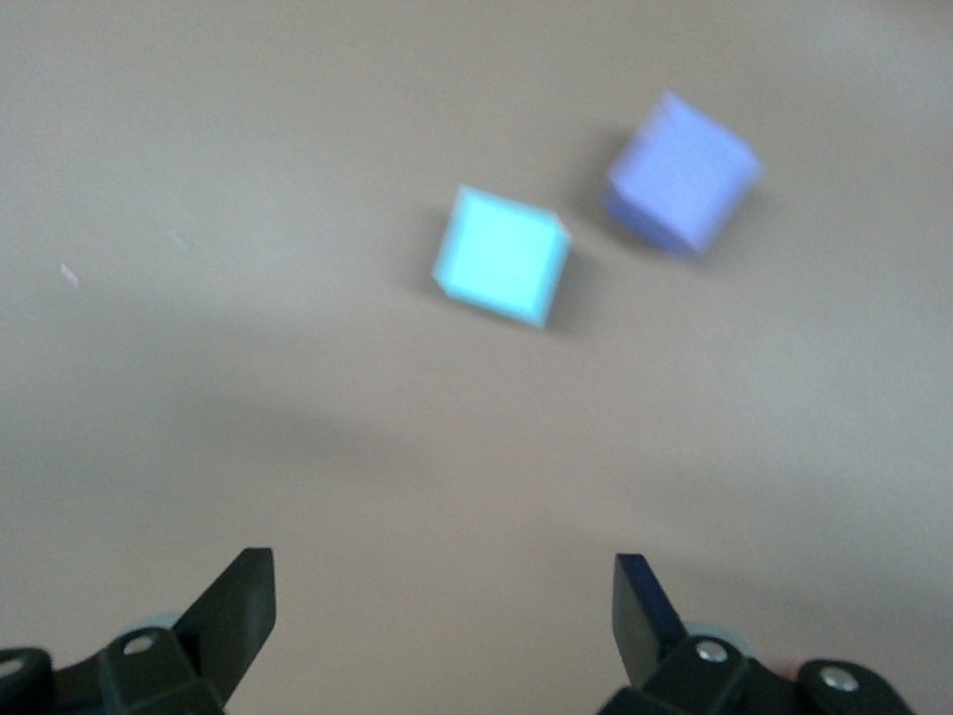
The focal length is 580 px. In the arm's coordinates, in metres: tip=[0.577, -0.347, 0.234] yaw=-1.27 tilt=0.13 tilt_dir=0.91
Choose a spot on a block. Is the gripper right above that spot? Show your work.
Block: at (682, 175)
Spot straight below the gripper: (492, 458)
Error right in the image ≈ 0.117 m
Error up in the image ≈ 0.170 m
Image right, in the arm's axes = (cos(yaw), sin(yaw)) = (cos(-1.27), sin(-1.27)) = (0.296, -0.955)
Image up, in the arm's axes = (-sin(yaw), cos(yaw)) = (0.955, 0.296)
Move = error right × image right + error up × image up = 0.117 × (0.296, -0.955) + 0.170 × (0.955, 0.296) = (0.197, -0.061) m
New position = tip + move = (0.577, -0.347) + (0.197, -0.061) = (0.774, -0.408) m
Length of the move = √(0.197² + (-0.061)²) = 0.206 m
Lined up (within 0.02 m)? 0.206 ≥ 0.02, so no
